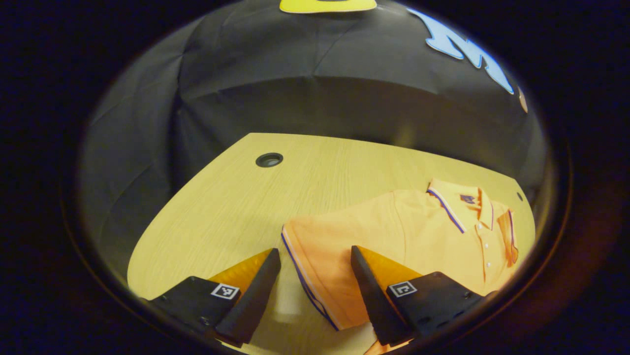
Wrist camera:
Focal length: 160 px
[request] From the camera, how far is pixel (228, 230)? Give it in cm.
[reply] 16.3 cm
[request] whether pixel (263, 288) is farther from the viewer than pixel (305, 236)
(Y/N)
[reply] N
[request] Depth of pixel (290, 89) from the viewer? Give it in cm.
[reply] 34.3 cm
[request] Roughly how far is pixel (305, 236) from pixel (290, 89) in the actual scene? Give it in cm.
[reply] 38.8 cm
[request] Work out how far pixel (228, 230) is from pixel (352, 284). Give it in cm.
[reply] 15.5 cm
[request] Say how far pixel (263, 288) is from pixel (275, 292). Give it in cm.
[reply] 4.2 cm
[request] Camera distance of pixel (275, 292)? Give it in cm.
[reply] 11.0 cm
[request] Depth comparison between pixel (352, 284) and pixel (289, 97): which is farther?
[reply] pixel (289, 97)
